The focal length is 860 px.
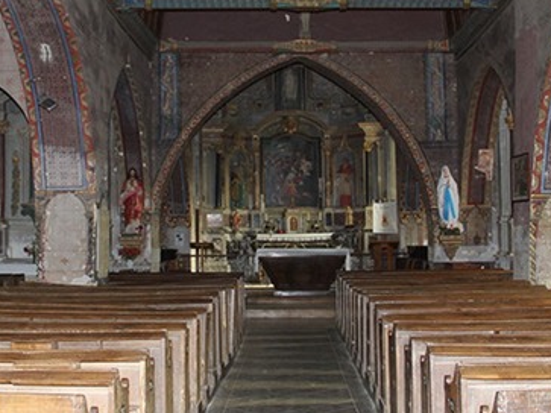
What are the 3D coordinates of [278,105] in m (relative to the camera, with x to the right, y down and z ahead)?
(0.08, -2.67, 22.66)

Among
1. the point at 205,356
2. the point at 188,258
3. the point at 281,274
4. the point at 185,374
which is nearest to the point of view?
the point at 185,374

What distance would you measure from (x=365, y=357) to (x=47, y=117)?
558 centimetres

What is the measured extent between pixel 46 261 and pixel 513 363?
8349 millimetres

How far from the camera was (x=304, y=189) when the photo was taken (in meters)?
23.8

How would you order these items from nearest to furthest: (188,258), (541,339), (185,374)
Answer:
(541,339), (185,374), (188,258)

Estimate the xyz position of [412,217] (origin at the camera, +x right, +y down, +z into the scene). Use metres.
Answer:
(3.38, 0.28, 21.25)

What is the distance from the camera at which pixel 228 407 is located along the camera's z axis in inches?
276

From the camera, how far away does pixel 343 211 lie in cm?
2309

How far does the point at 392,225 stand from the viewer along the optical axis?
2173 cm

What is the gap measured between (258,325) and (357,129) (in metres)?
11.2

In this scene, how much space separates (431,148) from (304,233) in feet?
21.9

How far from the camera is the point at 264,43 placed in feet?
53.3

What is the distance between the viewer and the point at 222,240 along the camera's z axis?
22.6 meters

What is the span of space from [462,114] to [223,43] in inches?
186

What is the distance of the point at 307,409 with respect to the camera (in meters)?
6.89

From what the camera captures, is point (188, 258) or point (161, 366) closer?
point (161, 366)

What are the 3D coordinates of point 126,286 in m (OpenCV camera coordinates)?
(-1.81, 0.97, 10.59)

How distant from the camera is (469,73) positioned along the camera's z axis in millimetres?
15394

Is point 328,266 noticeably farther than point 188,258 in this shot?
No

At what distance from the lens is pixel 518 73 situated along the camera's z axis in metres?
11.7

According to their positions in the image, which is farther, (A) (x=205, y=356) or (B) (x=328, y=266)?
(B) (x=328, y=266)

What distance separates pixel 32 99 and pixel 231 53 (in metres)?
6.26
